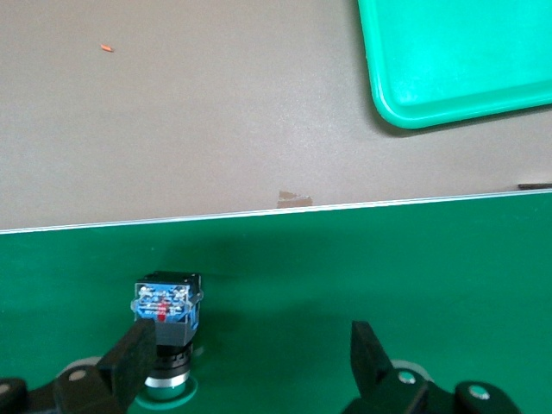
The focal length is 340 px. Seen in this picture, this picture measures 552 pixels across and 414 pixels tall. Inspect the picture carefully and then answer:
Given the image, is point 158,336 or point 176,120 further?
point 176,120

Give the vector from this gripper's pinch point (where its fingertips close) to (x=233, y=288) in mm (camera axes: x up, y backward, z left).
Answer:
(6, -60, 19)

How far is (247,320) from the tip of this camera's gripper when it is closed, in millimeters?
64

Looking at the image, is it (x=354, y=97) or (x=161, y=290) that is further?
(x=354, y=97)

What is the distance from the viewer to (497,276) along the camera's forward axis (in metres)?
0.214

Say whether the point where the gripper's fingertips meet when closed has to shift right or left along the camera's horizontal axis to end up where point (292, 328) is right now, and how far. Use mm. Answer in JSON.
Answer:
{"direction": "right", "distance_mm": 21}

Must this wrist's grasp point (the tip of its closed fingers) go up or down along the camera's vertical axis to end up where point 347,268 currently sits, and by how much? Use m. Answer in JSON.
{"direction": "up", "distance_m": 0.020}

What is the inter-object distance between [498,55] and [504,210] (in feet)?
0.474

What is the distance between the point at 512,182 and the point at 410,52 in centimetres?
13.9

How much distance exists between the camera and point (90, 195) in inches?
11.74

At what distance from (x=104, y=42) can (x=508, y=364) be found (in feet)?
1.302

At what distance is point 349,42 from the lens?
10.87 inches

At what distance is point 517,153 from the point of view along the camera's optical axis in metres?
0.276

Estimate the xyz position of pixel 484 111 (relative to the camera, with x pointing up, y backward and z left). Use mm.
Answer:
(74, -253, -158)

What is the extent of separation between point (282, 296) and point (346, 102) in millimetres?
168

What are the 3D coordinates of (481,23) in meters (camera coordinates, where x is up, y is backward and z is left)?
(0.151, -0.269, -0.166)

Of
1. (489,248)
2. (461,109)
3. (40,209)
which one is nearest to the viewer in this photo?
(489,248)

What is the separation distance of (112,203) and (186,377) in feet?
0.560

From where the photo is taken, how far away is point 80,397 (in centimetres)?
9.5

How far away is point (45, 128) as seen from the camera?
296mm

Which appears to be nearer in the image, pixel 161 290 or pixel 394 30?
pixel 161 290

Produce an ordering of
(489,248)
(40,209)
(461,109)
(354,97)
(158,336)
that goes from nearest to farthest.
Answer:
(158,336) < (489,248) < (461,109) < (354,97) < (40,209)

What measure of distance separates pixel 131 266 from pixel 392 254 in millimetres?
175

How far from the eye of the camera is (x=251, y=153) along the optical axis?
28.8cm

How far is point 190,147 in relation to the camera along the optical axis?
29.1cm

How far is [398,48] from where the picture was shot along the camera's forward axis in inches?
10.78

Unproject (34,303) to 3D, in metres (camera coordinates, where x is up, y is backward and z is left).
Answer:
(-0.066, -0.231, 0.171)
